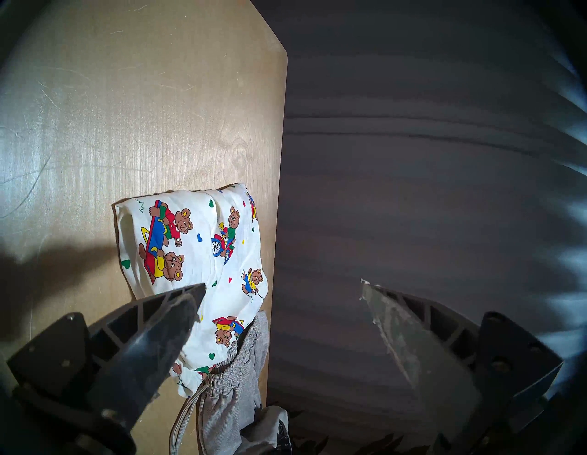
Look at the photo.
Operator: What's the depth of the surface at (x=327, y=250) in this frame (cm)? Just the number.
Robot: 103.3
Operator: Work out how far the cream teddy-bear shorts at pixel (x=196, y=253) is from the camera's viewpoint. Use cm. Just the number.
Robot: 22.7
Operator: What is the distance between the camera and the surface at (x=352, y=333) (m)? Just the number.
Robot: 1.050
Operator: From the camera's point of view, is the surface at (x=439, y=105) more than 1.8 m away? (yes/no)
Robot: No.
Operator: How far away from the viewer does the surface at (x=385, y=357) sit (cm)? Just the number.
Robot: 101.8
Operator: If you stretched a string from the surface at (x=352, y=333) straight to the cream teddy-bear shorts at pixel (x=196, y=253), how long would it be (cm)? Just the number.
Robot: 104.3
